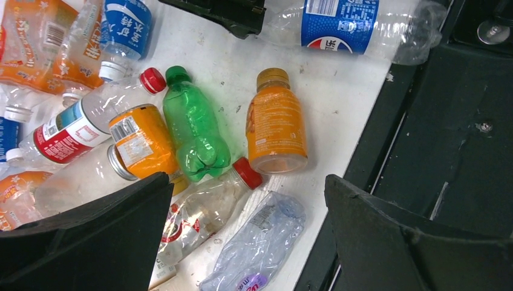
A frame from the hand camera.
<question>If the wrist camera were remounted upside down, on which side of the green bottle at (195, 127) would the gripper show up in its photos, left or right?</question>
<answer>Left.</answer>
<question>To avoid crossing, the arm entering from the image's left edge should take which object, the green bottle at (195, 127) or the orange bottle at (276, 121)?</question>
<answer>The green bottle.</answer>
